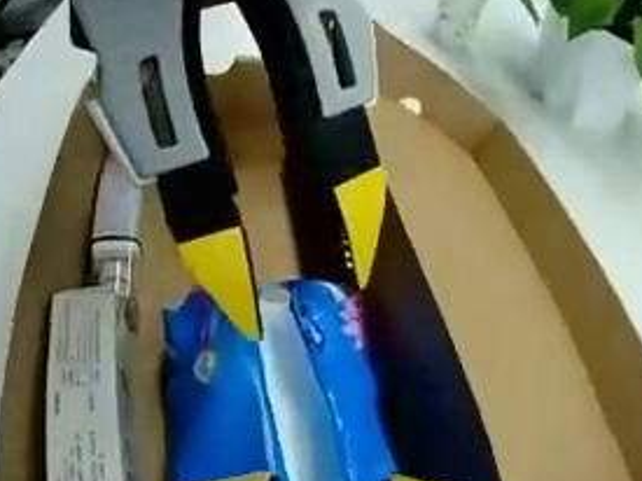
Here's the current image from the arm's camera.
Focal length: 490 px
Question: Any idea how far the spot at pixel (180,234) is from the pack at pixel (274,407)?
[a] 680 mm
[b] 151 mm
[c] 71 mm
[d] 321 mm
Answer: [c]

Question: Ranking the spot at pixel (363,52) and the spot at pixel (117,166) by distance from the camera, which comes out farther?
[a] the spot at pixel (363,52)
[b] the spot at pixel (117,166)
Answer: [b]

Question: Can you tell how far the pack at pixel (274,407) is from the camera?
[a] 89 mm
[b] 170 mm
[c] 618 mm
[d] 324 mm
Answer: [b]

